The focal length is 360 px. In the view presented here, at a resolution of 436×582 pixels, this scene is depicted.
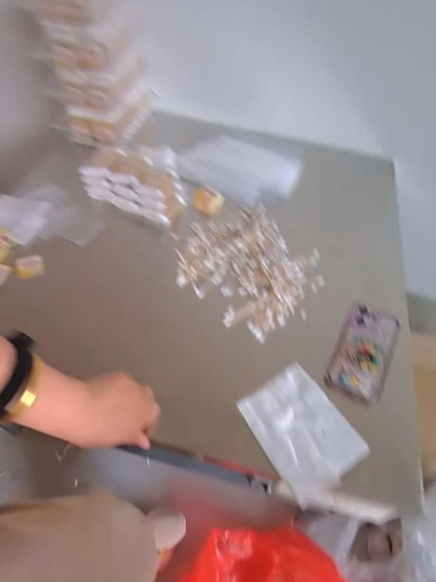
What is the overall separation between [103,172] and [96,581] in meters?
0.602

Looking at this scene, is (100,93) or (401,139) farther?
(401,139)

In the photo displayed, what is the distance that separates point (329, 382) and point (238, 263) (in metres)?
0.247

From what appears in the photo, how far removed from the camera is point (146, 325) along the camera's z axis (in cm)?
80.9

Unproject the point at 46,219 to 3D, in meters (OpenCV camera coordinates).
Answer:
(-0.322, -0.133, 0.673)

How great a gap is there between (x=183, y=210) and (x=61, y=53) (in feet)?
1.257

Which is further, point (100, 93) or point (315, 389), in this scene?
point (100, 93)

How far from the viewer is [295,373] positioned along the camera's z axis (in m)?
0.525

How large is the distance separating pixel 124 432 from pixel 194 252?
0.341 meters

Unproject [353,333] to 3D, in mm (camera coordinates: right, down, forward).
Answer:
(214, 67, 565)

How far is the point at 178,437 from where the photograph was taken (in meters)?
0.472

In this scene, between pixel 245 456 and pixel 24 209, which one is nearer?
pixel 245 456

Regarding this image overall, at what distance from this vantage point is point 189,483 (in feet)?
2.717

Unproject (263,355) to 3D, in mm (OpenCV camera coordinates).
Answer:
(108, 152, 843)

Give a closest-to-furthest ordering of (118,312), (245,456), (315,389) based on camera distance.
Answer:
(245,456) < (315,389) < (118,312)

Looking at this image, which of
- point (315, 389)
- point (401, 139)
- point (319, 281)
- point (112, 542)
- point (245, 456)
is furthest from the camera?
point (401, 139)

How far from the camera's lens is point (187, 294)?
0.791 meters

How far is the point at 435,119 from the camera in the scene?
1081 millimetres

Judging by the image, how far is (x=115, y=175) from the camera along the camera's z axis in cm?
66.8

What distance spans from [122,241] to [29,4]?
457mm

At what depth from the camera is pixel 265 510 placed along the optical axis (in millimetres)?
780

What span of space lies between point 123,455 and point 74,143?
74.1cm

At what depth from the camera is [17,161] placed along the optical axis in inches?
49.76
